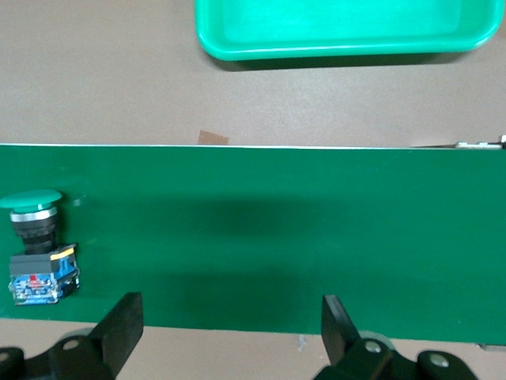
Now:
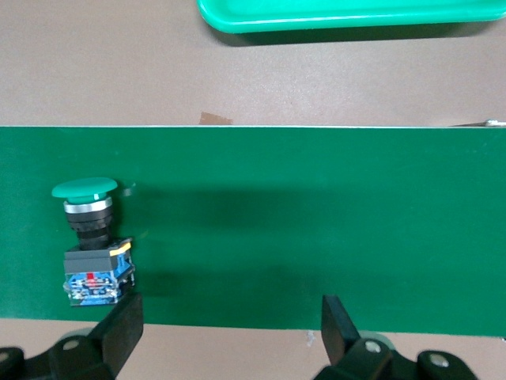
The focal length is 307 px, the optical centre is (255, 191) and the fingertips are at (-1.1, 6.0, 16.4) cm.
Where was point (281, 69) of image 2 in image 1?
[274, 92]
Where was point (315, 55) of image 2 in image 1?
[304, 79]
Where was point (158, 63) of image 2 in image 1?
[161, 86]
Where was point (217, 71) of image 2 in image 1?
[214, 93]
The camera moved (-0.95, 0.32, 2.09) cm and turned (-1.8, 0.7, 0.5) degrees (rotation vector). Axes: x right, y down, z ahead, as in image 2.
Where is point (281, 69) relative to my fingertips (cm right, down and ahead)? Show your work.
Same point in image 1: (274, 92)
Lens distortion: small
Corrected for the turn = (274, 92) rotated by (1.8, -0.7, -0.5) degrees = (270, 81)
Disparity in y = 81 - 69 = 12 px
Pixels from centre = 81 - 191 = -110 px
Depth = (focal length * move down - pixels from centre * move ahead) / disparity = (307 * 0.32 - (-110) * 2.09) / 12 = (98.24 - (-229.9)) / 12 = 328.14 / 12 = 27.3 cm
Right of the camera = (x - centre x) * depth / focal length = (281 - 255) * 27.3 / 307 = 2.3 cm
Down from the camera = (y - centre y) * depth / focal length = (69 - 191) * 27.3 / 307 = -10.8 cm
From the fingertips = (right, down, depth) - fingertips = (2.3, -10.8, 27.3) - (-1.1, 6.0, 16.4) = (3.4, -16.8, 10.9) cm
Between the fingers? no
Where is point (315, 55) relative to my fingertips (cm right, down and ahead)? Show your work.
Same point in image 1: (304, 79)
Lens distortion: small
Corrected for the turn = (304, 79) rotated by (1.8, -0.7, -0.5) degrees = (300, 68)
Disparity in x = 300 - 315 = -15 px
Pixels from centre = 300 - 255 = 45 px
Depth = (focal length * move right - pixels from centre * move ahead) / disparity = (307 * (-0.95) - 45 * 2.09) / (-15) = (-291.65 - 94.05) / (-15) = -385.7 / (-15) = 25.7 cm
Right of the camera = (x - centre x) * depth / focal length = (315 - 255) * 25.7 / 307 = 5.0 cm
Down from the camera = (y - centre y) * depth / focal length = (55 - 191) * 25.7 / 307 = -11.4 cm
From the fingertips = (right, down, depth) - fingertips = (5.0, -11.4, 25.7) - (-1.1, 6.0, 16.4) = (6.1, -17.4, 9.3) cm
Between the fingers? no
